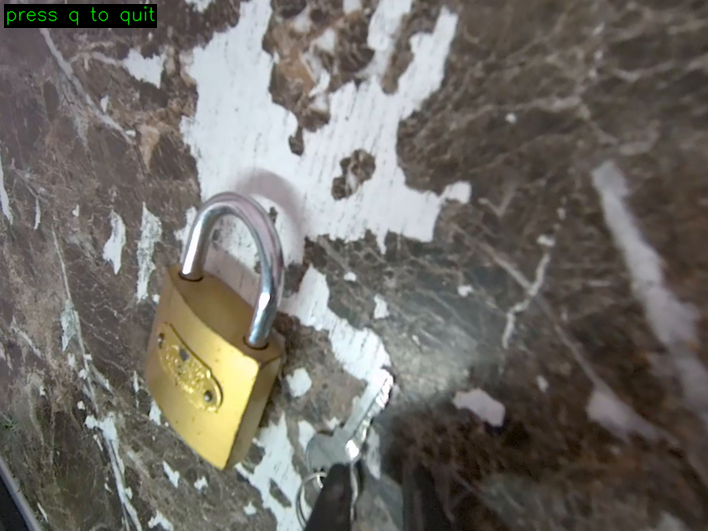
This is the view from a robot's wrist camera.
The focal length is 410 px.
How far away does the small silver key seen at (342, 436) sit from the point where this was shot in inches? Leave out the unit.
4.4

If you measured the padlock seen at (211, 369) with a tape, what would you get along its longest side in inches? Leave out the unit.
2.9

